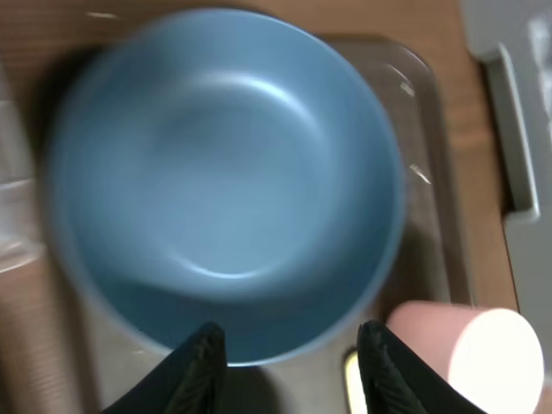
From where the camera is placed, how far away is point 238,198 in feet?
0.849

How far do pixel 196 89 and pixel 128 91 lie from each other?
1.84 inches

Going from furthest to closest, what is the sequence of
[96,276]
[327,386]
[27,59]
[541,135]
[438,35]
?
[438,35] > [541,135] > [327,386] > [27,59] > [96,276]

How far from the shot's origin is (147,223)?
236 mm

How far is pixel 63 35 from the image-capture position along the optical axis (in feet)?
0.763

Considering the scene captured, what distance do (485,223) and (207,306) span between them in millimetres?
263

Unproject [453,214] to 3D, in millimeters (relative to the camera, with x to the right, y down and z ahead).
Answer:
(153, 6, 315)

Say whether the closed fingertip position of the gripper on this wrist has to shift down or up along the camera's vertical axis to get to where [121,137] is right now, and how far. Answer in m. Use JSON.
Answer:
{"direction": "up", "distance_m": 0.074}

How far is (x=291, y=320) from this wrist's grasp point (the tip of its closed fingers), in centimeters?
15.2

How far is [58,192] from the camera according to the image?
18.2cm

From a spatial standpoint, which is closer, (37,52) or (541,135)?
(37,52)

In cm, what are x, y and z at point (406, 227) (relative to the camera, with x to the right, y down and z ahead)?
(10.8, 1.7, 30.6)

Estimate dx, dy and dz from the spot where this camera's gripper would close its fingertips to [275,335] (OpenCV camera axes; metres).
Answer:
(-0.003, 0.045, 0.136)

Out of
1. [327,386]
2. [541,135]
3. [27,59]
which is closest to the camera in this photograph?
[27,59]

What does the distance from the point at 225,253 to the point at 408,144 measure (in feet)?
0.582

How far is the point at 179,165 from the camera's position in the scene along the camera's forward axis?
24.6 centimetres

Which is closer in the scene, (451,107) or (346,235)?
(346,235)

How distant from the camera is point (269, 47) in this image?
0.235 m

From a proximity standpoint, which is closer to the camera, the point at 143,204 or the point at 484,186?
the point at 143,204

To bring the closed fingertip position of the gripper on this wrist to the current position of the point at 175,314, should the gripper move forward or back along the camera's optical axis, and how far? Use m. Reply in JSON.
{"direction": "forward", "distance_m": 0.127}

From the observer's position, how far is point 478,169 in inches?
13.38

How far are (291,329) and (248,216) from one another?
0.263ft

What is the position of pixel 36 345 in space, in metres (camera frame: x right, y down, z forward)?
(-0.138, 0.080, 0.218)

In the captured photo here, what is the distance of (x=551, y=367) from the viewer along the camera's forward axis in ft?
1.080

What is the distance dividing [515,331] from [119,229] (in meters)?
0.248

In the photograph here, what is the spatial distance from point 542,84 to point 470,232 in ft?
0.440

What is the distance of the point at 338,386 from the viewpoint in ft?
0.910
